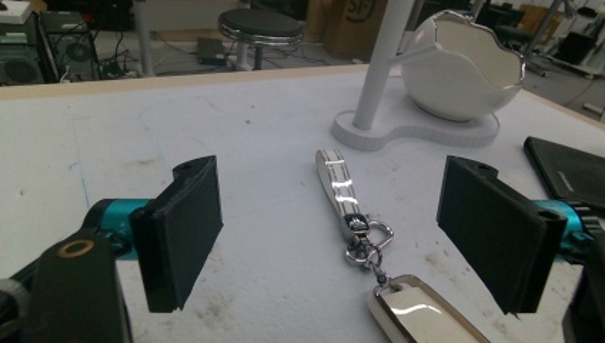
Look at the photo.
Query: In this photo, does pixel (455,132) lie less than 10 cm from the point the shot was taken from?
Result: No.
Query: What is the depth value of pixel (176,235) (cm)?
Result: Approximately 7.1 cm.
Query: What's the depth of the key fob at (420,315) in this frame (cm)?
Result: Approximately 15.9 cm.
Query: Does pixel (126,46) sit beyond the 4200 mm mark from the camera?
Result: No.
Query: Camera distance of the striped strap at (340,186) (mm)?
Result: Approximately 230 mm.
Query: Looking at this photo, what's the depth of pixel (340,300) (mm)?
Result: Approximately 175 mm.
